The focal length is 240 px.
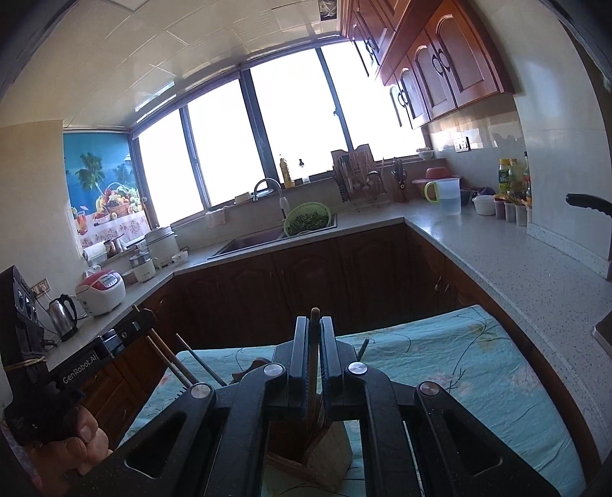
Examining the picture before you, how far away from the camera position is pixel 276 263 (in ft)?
4.10

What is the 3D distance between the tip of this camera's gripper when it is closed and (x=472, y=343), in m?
0.38

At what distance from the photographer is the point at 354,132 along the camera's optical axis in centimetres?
161.0

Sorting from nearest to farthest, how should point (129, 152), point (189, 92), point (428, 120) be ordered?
1. point (428, 120)
2. point (189, 92)
3. point (129, 152)

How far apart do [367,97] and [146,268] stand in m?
2.06

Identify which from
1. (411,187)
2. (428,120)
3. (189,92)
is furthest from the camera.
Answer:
(189,92)

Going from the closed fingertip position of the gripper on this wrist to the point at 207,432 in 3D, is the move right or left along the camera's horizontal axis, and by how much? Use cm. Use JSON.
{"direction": "left", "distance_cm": 3.0}

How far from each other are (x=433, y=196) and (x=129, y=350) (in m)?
1.68

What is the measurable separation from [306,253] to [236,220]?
0.82 meters

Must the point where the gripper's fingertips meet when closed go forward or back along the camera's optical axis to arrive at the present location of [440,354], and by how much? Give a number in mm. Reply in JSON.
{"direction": "forward", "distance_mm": 220}

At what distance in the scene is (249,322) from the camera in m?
1.41

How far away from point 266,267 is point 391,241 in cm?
67.2

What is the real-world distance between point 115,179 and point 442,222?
2.50m

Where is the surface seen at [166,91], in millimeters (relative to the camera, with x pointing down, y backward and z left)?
(-1561, -1413, 1312)

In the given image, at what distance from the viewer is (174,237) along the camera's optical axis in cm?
168.3

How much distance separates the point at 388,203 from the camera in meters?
1.44

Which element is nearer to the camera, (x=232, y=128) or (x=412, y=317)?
(x=412, y=317)

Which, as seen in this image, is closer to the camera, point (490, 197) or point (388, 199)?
point (490, 197)

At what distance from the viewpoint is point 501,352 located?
0.944 feet

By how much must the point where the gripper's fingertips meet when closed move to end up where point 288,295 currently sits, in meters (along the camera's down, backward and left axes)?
(0.152, -1.186, 0.128)

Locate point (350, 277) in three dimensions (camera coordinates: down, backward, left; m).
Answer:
(0.081, -1.238, -0.213)

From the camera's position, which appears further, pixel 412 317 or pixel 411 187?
pixel 411 187

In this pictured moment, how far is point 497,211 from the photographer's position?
27.63 inches

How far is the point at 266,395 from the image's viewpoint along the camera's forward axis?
0.07 meters

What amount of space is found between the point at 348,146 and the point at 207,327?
5.521ft

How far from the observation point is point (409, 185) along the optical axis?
1389 mm

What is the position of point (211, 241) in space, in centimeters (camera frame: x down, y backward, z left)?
(-17.5, -182.8, 82.0)
